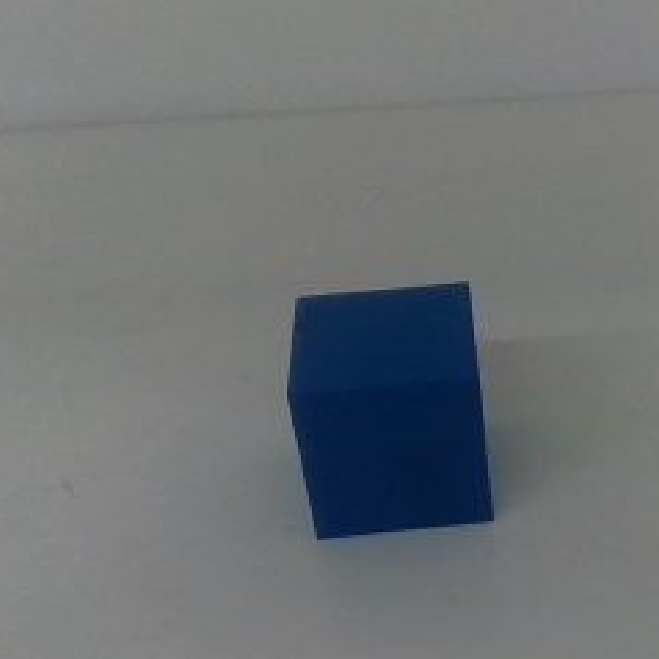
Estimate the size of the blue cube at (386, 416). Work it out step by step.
Physical size: about 6.7 cm
Endpoints: (373, 294), (398, 528)
Size in pixels = sqrt((398 - 373)^2 + (528 - 294)^2) = 235 px
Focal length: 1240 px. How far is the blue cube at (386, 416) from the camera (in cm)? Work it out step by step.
Depth = focal length * physical size / size in pixels = 1240 * 6.7 / 235 = 35.4 cm
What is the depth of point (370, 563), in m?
0.346
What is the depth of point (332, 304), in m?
0.358
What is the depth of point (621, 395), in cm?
40.5
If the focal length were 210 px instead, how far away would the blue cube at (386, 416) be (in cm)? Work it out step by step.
Depth = focal length * physical size / size in pixels = 210 * 6.7 / 235 = 6.0 cm
